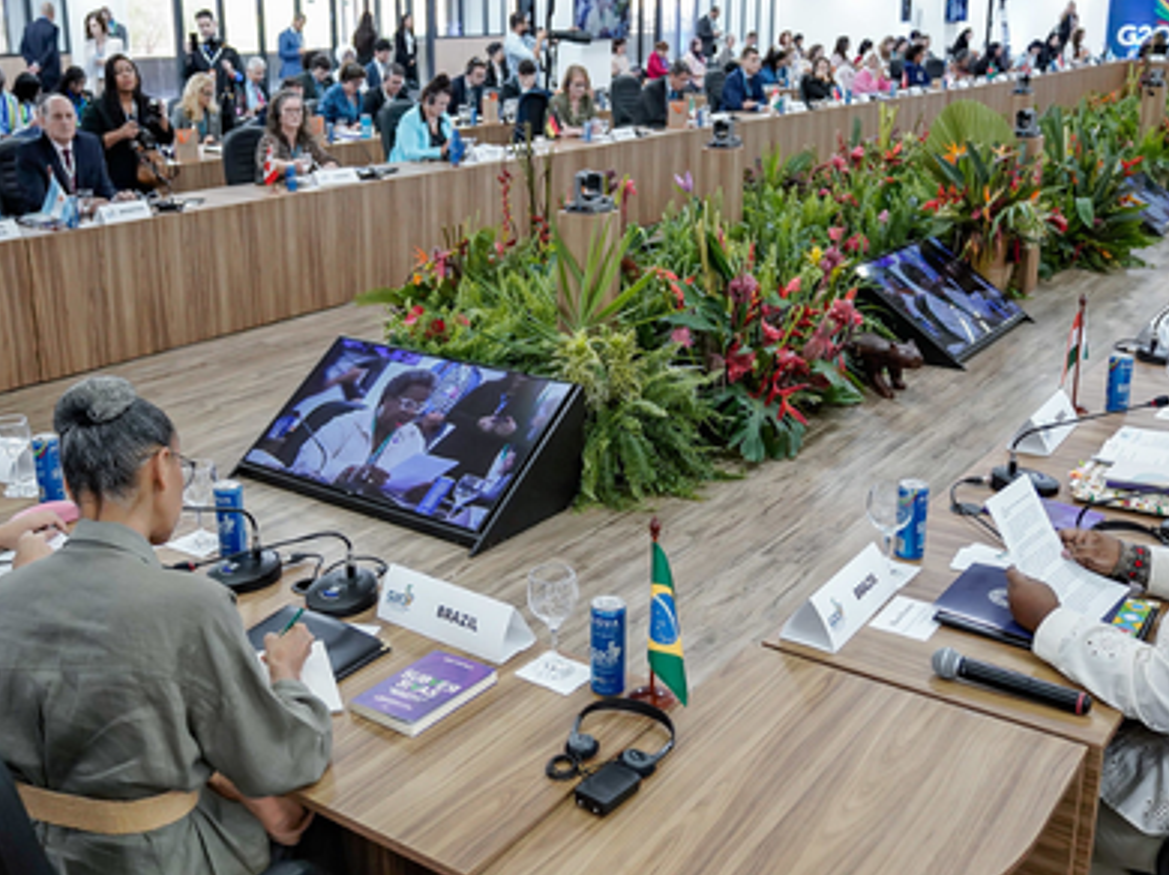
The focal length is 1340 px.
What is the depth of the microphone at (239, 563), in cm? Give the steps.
Edges: (241, 508), (189, 570)
Actual span parallel to the image plane ≈ 15.8 cm
Span in pixels = √((241 − 189)² + (570 − 508)²) = 81 px
Distance = focal length × actual span ÷ span in pixels = 1340 × 15.8 ÷ 81 = 261.4 cm
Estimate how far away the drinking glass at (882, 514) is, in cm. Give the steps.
Edges: (878, 480), (890, 556)
Actual span parallel to the image plane ≈ 14.4 cm
Span in pixels = √((890 − 878)² + (556 − 480)²) = 77 px
Distance = focal length × actual span ÷ span in pixels = 1340 × 14.4 ÷ 77 = 250.6 cm
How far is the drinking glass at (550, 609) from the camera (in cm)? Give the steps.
Edges: (555, 558), (555, 652)
Actual span parallel to the image plane ≈ 15.3 cm
Span in pixels = 652 − 558 = 94 px
Distance = focal length × actual span ÷ span in pixels = 1340 × 15.3 ÷ 94 = 218.1 cm
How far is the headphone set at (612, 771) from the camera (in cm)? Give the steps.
Edges: (660, 708), (576, 801)
Actual span parallel to the image plane ≈ 17.8 cm
Span in pixels = √((660 − 576)² + (801 − 708)²) = 125 px
Distance = focal length × actual span ÷ span in pixels = 1340 × 17.8 ÷ 125 = 190.8 cm
